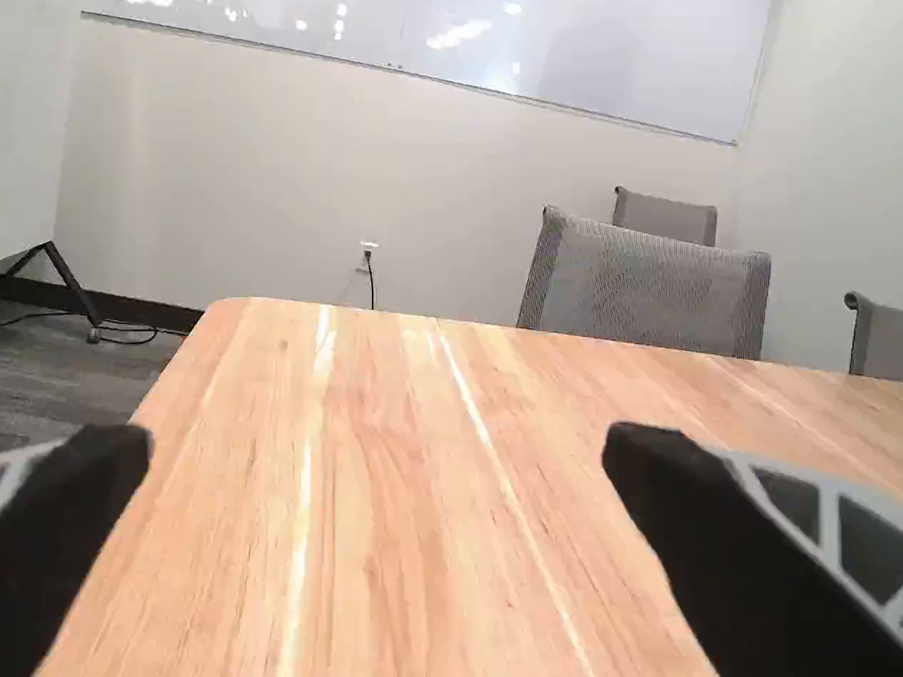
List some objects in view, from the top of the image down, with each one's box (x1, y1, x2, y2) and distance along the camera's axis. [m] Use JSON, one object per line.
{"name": "gray mesh chair", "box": [612, 185, 718, 247], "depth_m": 2.847}
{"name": "gray mesh chair", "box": [517, 207, 770, 358], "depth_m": 1.325}

